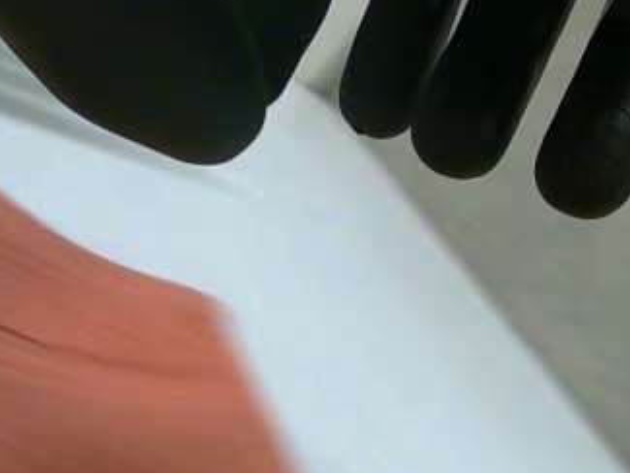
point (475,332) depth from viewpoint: 59 cm
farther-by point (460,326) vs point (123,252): 23 cm
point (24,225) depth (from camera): 31 cm
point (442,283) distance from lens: 63 cm
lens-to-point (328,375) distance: 39 cm
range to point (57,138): 39 cm
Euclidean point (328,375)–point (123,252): 12 cm
